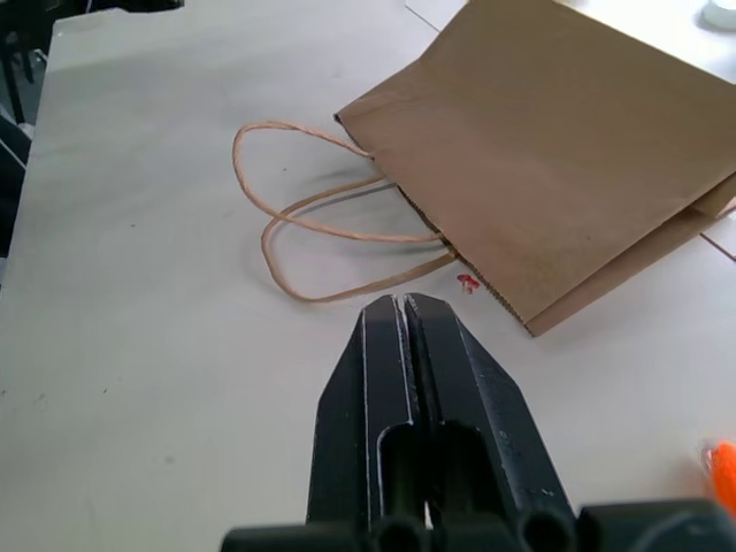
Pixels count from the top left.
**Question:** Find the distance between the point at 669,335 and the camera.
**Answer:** about 213 mm

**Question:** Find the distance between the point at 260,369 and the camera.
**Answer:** about 218 mm

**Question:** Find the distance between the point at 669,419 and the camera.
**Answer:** about 188 mm

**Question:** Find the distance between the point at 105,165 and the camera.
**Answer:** about 341 mm

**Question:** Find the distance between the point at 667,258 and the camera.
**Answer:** about 242 mm

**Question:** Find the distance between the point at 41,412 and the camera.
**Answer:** about 211 mm

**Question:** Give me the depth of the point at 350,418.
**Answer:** about 65 mm

